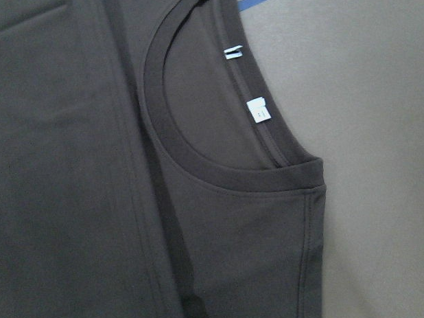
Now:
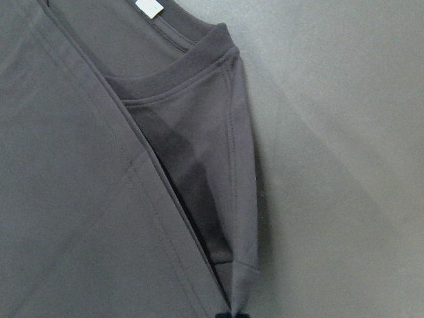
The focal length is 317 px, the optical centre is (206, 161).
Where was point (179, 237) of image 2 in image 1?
out of view
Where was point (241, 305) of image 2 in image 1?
out of view
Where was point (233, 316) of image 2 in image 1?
out of view
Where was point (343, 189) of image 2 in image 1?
out of view
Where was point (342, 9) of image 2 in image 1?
out of view
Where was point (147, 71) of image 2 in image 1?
[234, 166]
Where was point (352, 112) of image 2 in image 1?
out of view
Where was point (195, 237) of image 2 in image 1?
out of view
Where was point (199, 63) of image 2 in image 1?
[285, 181]
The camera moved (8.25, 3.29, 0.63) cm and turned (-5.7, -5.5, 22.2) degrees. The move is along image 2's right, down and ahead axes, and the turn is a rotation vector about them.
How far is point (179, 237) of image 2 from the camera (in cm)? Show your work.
Same point in image 1: out of view, so can't triangulate
Depth by eye ≈ 22.0 cm
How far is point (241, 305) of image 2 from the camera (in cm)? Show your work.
Same point in image 1: out of view, so can't triangulate
Depth by eye ≈ 15.4 cm
